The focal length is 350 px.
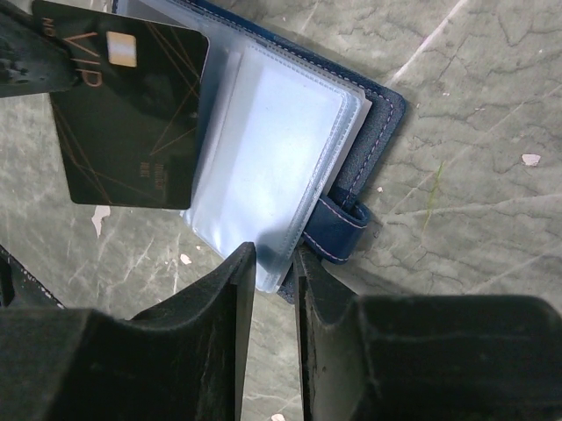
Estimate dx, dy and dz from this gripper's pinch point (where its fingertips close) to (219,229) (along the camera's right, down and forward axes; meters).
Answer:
(-0.029, -0.007, 0.013)

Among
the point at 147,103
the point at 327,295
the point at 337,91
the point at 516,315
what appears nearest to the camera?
the point at 516,315

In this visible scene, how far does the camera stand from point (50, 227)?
28.3 centimetres

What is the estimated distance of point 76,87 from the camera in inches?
4.98

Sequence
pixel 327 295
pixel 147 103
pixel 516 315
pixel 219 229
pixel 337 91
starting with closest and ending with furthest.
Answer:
pixel 516 315, pixel 327 295, pixel 337 91, pixel 147 103, pixel 219 229

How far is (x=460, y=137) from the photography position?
11.3 centimetres

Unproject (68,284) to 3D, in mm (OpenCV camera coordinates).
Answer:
(-187, 66, 293)

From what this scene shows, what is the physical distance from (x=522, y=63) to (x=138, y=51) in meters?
0.126

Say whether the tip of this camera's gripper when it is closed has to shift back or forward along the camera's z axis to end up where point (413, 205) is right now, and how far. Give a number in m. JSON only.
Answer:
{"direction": "back", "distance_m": 0.023}

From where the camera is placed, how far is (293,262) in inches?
5.62

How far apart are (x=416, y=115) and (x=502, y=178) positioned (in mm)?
34

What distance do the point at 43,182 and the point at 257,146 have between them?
223 mm

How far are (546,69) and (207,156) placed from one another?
12.6 centimetres

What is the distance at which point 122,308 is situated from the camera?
0.255 meters

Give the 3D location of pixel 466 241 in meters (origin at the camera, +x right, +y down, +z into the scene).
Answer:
(0.063, 0.012, 0.120)

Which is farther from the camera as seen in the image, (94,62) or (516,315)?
(94,62)

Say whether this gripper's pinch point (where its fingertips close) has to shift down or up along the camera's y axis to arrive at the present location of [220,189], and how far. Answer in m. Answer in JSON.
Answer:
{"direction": "up", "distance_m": 0.025}

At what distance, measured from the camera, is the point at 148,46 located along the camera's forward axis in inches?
4.90

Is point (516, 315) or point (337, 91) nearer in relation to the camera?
point (516, 315)

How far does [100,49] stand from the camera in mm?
121

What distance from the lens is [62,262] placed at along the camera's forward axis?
0.945ft

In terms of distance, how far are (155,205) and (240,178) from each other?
0.049 metres

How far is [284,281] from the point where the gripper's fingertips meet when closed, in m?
0.017

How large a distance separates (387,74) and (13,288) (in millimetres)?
425

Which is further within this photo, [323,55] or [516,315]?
[323,55]

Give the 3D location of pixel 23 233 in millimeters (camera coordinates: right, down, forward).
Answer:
(-245, 24, 316)

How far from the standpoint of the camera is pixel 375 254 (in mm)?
139
